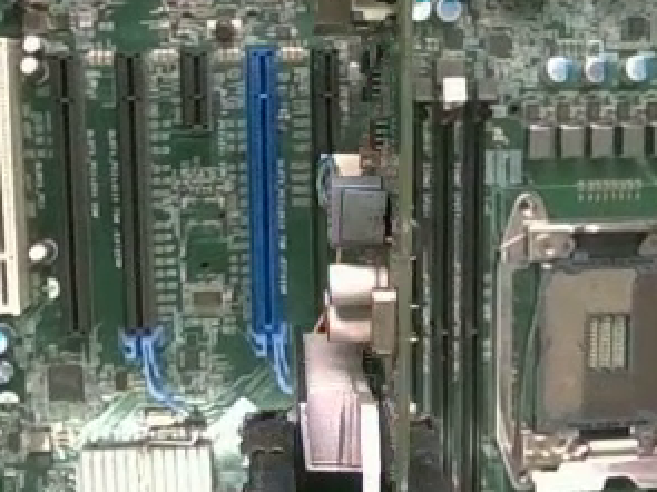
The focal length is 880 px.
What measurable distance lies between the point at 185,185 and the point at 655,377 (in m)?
0.171

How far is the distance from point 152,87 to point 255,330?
0.275ft

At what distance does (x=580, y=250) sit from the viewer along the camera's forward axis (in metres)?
0.295

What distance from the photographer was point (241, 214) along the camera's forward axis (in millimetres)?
283

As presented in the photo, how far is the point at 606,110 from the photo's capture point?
29.0 cm

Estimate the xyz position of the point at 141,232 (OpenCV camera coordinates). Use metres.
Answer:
(-0.059, -0.004, 0.275)

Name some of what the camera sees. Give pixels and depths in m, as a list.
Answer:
- gpu [341, 406]: 0.135 m
- empty CPU socket [604, 326]: 0.302 m

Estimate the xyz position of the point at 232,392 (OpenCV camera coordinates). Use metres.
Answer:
(-0.032, 0.048, 0.292)

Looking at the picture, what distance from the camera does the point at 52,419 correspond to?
0.287 metres

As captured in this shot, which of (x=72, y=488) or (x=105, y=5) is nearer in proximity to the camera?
(x=105, y=5)

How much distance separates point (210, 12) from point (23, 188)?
0.081 metres

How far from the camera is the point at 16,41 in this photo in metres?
0.265

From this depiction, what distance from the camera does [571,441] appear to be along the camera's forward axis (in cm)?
30.6

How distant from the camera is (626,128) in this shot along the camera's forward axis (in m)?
0.285

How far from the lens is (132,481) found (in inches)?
11.42

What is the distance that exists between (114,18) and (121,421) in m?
0.131

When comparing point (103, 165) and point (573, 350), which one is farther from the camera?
point (573, 350)
